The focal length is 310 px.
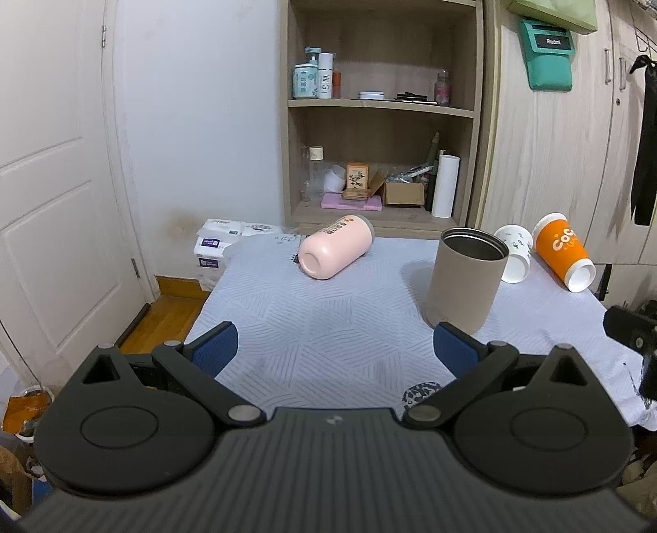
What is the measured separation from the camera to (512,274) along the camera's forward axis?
402 millimetres

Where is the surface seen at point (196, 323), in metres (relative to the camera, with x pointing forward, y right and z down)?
(0.327, -0.158, 0.083)

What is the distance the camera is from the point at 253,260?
0.455m

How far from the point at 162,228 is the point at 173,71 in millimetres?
727

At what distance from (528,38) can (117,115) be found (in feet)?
4.862

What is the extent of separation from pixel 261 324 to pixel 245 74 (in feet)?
3.247

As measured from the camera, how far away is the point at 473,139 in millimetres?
675

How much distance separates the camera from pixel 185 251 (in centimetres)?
135.4

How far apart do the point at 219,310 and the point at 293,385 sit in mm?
143

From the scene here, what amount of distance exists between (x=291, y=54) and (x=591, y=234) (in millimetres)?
987

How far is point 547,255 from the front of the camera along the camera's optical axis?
1.442 feet

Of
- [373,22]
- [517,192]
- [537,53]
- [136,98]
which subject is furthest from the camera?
[136,98]

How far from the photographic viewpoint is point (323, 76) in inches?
26.78

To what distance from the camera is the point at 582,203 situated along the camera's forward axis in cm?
63.3

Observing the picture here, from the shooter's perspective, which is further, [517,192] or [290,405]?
[517,192]

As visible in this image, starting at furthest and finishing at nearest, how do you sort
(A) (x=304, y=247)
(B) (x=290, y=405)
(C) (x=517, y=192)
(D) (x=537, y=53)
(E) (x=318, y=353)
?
(C) (x=517, y=192) > (D) (x=537, y=53) > (A) (x=304, y=247) > (E) (x=318, y=353) > (B) (x=290, y=405)

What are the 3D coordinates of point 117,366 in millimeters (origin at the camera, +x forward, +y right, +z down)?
(70, -64, 34)

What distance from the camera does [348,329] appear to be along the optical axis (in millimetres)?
328

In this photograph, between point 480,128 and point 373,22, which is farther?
point 373,22

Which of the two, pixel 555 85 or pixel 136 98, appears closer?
pixel 555 85

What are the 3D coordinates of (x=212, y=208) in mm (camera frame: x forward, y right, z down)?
(1236, -512, -193)

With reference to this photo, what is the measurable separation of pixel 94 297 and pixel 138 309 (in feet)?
1.102

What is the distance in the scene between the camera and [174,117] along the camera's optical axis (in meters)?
1.045
